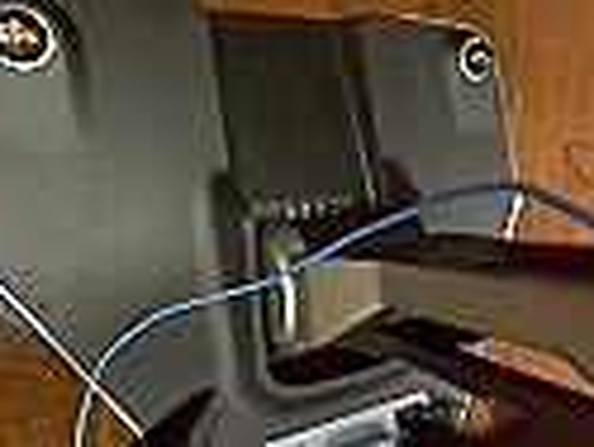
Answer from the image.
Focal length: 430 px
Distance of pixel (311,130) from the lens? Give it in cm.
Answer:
Approximately 51.1 centimeters.
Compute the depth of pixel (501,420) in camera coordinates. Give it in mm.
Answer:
Approximately 211 millimeters.
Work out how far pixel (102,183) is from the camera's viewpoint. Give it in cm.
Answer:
Approximately 38.3 centimeters.
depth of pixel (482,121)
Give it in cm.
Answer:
Approximately 59.3 centimeters.
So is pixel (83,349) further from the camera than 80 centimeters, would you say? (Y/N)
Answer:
N.
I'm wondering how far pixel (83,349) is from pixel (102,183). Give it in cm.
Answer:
Approximately 14.6 centimeters.
